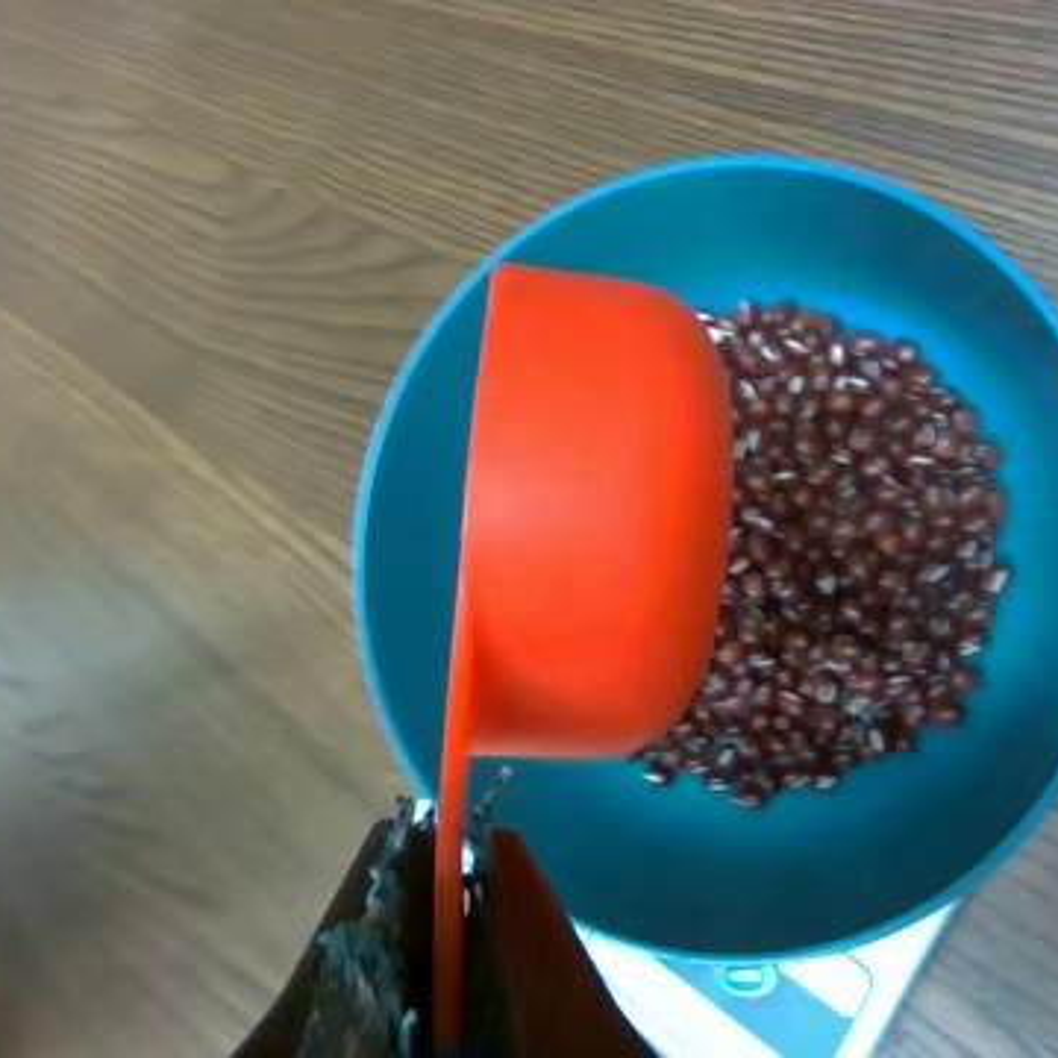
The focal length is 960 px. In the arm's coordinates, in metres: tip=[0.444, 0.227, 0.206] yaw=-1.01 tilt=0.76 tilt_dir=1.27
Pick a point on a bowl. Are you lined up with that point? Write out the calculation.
Bowl: at (709, 880)
Spot straight below the gripper: (826, 738)
Error right in the picture ~ -0.022 m
Error up in the picture ~ -0.031 m
Picture right, in the arm's axes = (cos(yaw), sin(yaw)) = (cos(-1.01), sin(-1.01)) = (0.532, -0.847)
Picture up, in the arm's axes = (-sin(yaw), cos(yaw)) = (0.847, 0.532)
Move = error right * picture right + error up * picture up = -0.022 * (0.532, -0.847) + (-0.031) * (0.847, 0.532) = (-0.038, 0.002) m
Target = tip + move = (0.444, 0.227) + (-0.038, 0.002) = (0.406, 0.229) m
Distance to move = sqrt((-0.038)**2 + 0.002**2) = 0.038 m
Lined up (within 0.02 m)? 0.038 >= 0.02, so no
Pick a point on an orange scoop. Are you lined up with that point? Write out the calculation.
Orange scoop: at (601, 465)
Spot straight below the gripper: (826, 738)
Error right in the picture ~ 0.012 m (measured in the arm's xy plane; from this camera angle, the point appears left of the landing spot)
Error up in the picture ~ 0.041 m
Picture right, in the arm's axes = (cos(yaw), sin(yaw)) = (cos(-1.01), sin(-1.01)) = (0.532, -0.847)
Picture up, in the arm's axes = (-sin(yaw), cos(yaw)) = (0.847, 0.532)
Move = error right * picture right + error up * picture up = 0.012 * (0.532, -0.847) + 0.041 * (0.847, 0.532) = (0.041, 0.012) m
Target = tip + move = (0.444, 0.227) + (0.041, 0.012) = (0.485, 0.239) m
Distance to move = sqrt(0.041**2 + 0.012**2) = 0.043 m
Lined up (within 0.02 m)? 0.043 >= 0.02, so no
